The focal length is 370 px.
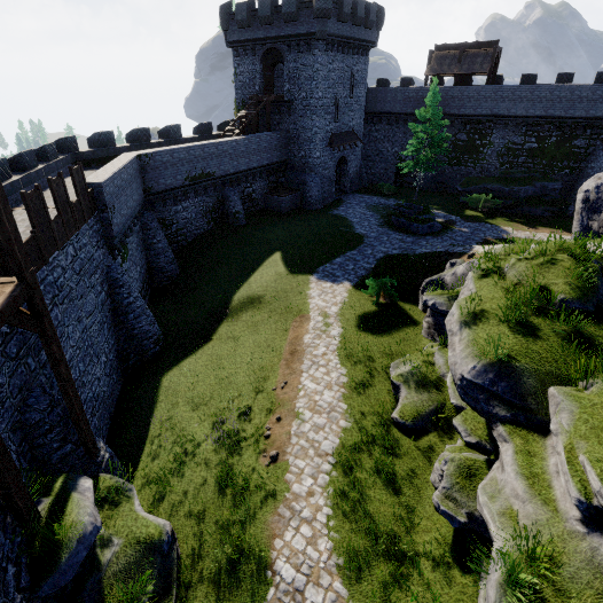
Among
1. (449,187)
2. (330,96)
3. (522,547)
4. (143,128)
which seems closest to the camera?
(522,547)

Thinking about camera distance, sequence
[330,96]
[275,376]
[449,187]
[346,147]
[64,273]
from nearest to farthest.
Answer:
1. [64,273]
2. [275,376]
3. [330,96]
4. [346,147]
5. [449,187]

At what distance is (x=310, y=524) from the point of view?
984cm

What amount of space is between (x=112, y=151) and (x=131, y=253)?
914 centimetres

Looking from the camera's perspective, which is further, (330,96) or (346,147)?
(346,147)

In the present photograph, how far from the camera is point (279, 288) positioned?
21.8 m

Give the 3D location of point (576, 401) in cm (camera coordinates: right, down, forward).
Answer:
(536, 194, 766)

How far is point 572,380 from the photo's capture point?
27.8ft

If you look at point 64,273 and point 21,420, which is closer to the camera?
point 21,420

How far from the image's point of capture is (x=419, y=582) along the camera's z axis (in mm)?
8735

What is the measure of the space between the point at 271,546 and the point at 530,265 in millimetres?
10780

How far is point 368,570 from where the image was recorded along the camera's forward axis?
903 centimetres

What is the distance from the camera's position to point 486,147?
38383mm

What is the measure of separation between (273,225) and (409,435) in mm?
22334

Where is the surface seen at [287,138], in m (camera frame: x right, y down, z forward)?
(-1.44, -15.58, 34.06)

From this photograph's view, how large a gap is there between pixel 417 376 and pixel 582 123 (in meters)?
34.2

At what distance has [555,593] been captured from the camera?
19.6 ft

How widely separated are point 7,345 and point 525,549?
11.7 metres

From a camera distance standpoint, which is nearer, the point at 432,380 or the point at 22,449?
the point at 22,449

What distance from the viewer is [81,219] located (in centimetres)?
1391

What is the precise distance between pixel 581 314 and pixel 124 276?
1735cm

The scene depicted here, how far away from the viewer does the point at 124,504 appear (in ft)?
33.3

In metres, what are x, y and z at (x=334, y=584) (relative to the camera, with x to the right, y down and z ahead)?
(0.71, 6.43, 8.78)
